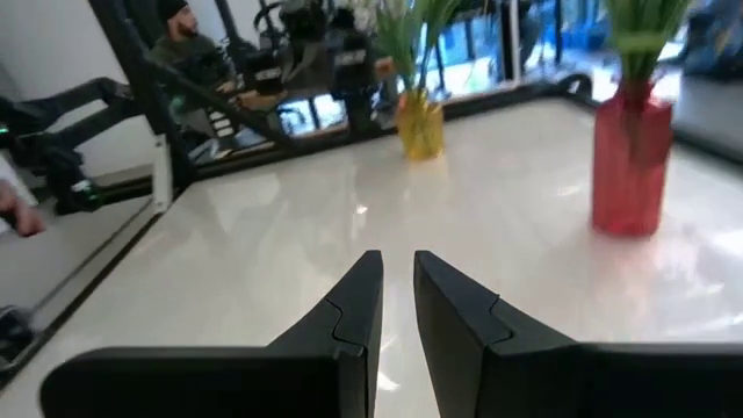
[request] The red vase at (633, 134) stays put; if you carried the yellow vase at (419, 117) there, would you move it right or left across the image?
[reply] right
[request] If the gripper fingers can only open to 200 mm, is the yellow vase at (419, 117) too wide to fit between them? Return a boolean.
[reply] False
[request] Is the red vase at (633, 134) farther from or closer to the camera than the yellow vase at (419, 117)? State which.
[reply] closer
